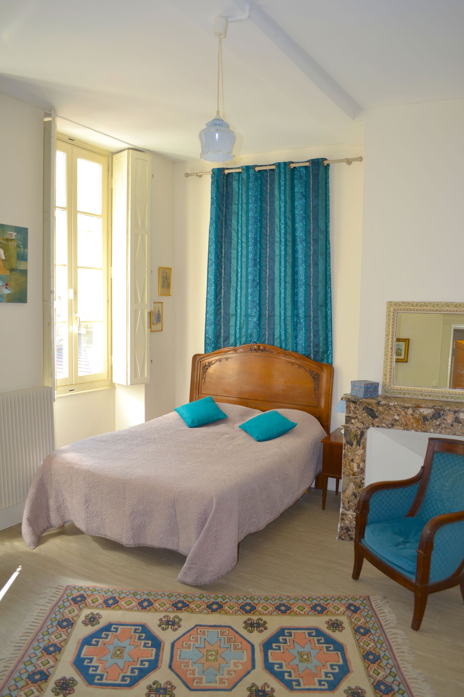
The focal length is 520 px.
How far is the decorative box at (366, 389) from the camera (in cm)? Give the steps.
Opposite edges: (350, 387), (378, 389)
Real span ≈ 20.4 cm
Span in the image = √((378 - 350)² + (389 - 387)²) = 28 px
Distance = focal length · real span / span in the image = 520 · 20.4 / 28 = 378.9 cm
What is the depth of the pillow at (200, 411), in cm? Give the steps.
Opposite edges: (174, 409), (226, 417)
Real span ≈ 49.9 cm
Span in the image = √((226 - 174)² + (417 - 409)²) = 53 px
Distance = focal length · real span / span in the image = 520 · 49.9 / 53 = 489.6 cm
